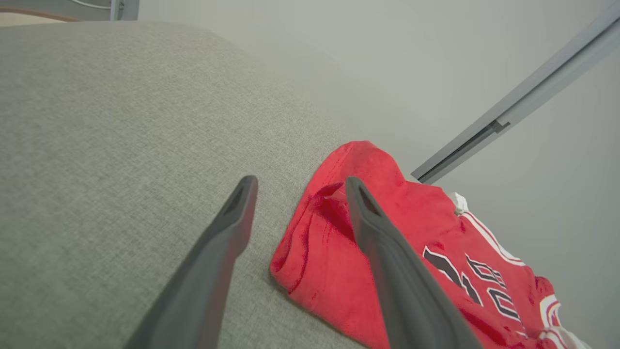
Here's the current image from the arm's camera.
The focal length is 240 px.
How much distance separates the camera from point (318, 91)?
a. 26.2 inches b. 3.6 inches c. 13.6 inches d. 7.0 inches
a. 26.2 inches
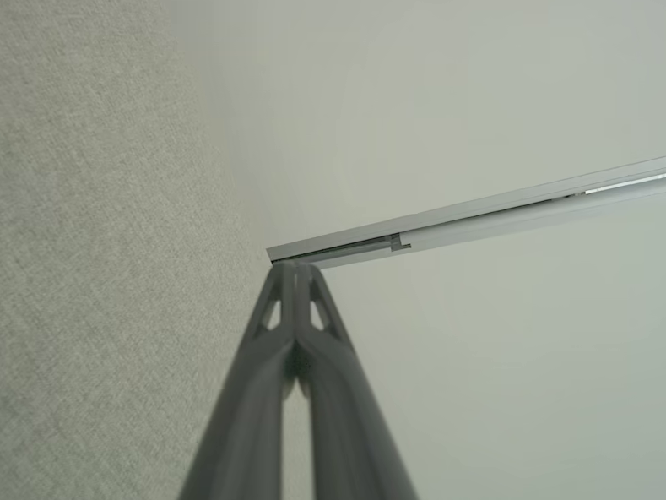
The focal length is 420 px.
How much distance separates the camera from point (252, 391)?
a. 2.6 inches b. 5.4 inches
a. 2.6 inches
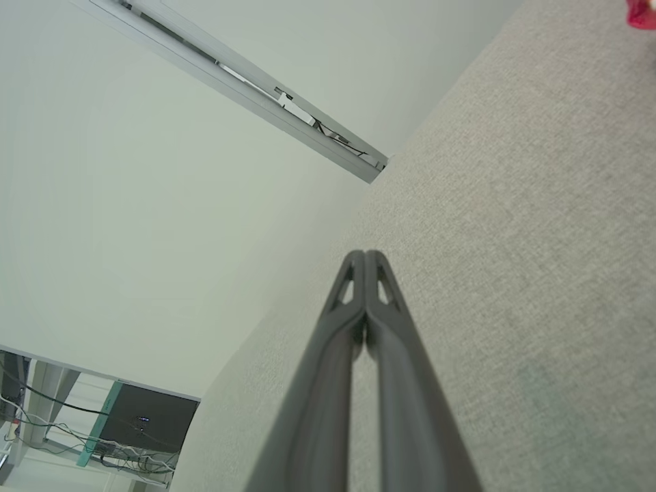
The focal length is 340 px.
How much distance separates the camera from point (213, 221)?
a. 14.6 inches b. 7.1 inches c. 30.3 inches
c. 30.3 inches
